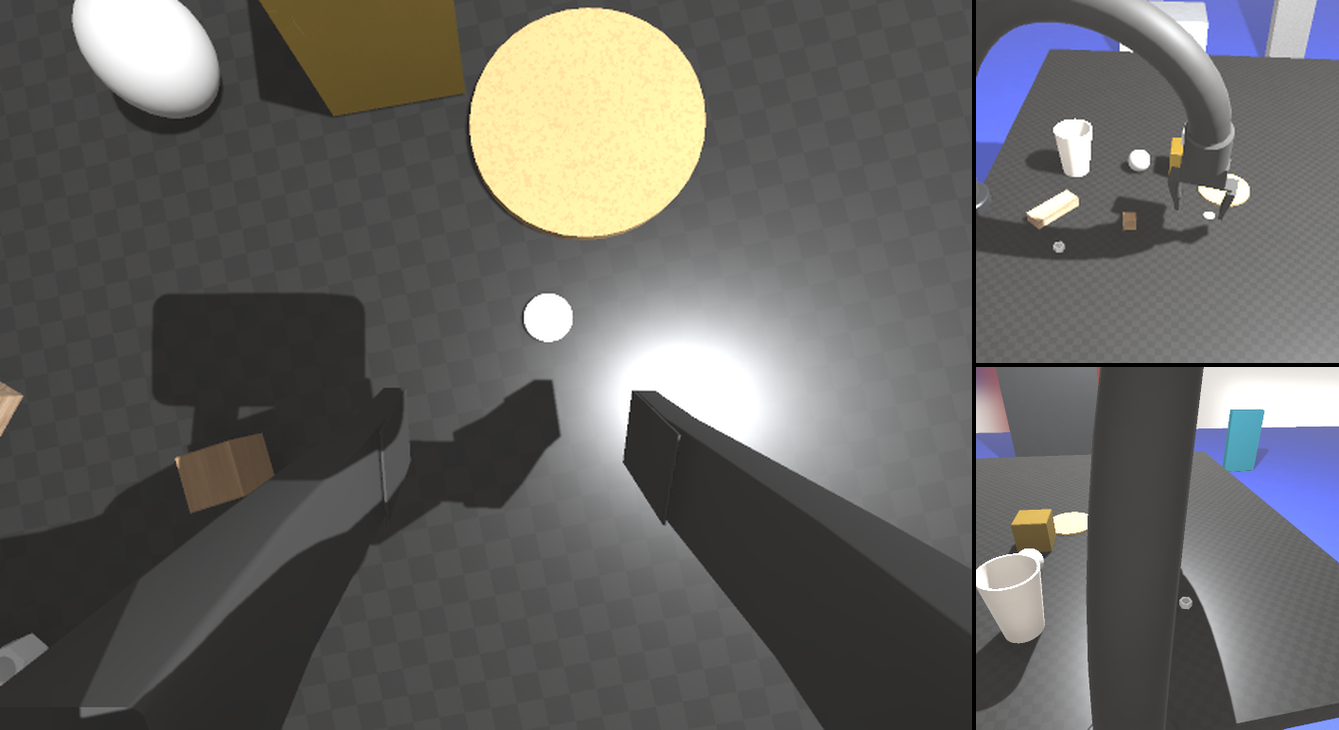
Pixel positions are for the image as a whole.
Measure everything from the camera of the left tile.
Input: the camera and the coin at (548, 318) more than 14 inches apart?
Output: no
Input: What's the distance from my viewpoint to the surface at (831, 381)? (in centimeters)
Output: approx. 15.6 centimeters
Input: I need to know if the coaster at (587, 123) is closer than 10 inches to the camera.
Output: yes
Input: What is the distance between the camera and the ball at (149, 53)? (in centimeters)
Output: approx. 13.6 centimeters
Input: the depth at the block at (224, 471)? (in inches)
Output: approx. 5.6 inches
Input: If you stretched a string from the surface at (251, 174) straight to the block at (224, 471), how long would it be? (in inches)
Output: approx. 4.9 inches
